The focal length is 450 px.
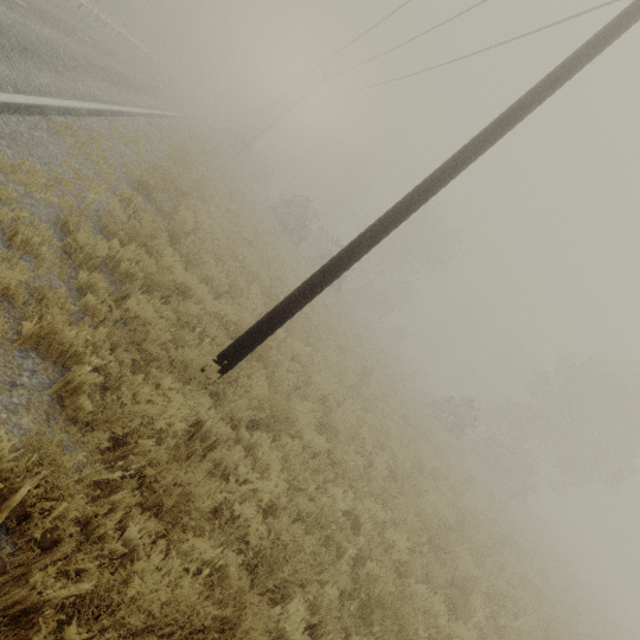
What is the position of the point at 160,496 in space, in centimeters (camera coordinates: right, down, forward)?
(-142, 158, 411)

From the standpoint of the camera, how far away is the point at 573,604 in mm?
18879

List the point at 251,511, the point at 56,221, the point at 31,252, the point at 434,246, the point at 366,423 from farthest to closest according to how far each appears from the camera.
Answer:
the point at 434,246 → the point at 366,423 → the point at 56,221 → the point at 31,252 → the point at 251,511

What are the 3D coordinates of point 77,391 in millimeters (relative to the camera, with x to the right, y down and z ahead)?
(-2239, 667, 4308)

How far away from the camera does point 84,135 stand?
1081 cm

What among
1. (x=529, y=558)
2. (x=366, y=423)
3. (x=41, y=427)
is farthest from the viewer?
(x=529, y=558)

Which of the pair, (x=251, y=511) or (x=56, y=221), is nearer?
(x=251, y=511)

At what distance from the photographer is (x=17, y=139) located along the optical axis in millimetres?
7607

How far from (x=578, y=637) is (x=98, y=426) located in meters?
17.7

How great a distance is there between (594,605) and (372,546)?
2826 centimetres

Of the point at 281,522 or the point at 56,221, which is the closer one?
the point at 281,522

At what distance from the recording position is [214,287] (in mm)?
9879

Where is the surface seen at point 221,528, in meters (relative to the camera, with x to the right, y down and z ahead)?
(-1.04, 2.24, 4.87)

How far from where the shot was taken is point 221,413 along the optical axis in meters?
6.19

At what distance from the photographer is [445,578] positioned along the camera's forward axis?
7.93m

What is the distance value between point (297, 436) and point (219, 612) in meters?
4.47

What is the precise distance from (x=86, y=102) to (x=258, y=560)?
12.9 meters

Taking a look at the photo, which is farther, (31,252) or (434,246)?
(434,246)

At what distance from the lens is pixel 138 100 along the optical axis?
2087cm

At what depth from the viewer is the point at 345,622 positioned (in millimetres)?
5148
